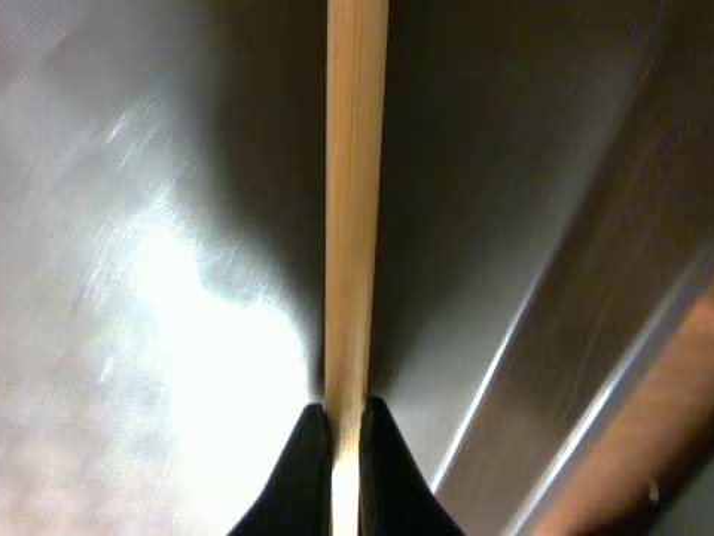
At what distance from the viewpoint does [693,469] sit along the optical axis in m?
0.118

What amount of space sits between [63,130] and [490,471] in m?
0.112

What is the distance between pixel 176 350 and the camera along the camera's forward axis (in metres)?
0.095

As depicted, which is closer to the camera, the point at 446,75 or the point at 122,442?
the point at 446,75

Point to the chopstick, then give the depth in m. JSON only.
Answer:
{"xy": [357, 179], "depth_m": 0.075}

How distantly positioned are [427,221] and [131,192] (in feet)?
0.160

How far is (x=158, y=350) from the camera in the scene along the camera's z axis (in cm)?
9.5

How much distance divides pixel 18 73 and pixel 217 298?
0.046 m

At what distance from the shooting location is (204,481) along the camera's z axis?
11.8 centimetres

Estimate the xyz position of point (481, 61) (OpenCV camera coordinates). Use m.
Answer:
(0.017, -0.029, 0.068)

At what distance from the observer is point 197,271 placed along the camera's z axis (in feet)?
0.280

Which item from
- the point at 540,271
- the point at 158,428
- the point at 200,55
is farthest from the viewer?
the point at 158,428

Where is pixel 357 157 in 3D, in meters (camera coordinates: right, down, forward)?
(0.000, -0.017, 0.073)

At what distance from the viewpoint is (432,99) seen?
0.231ft

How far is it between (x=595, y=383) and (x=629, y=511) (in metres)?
0.053

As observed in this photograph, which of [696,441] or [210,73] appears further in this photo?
[696,441]

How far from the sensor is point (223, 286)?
0.087 m

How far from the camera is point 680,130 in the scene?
73 mm
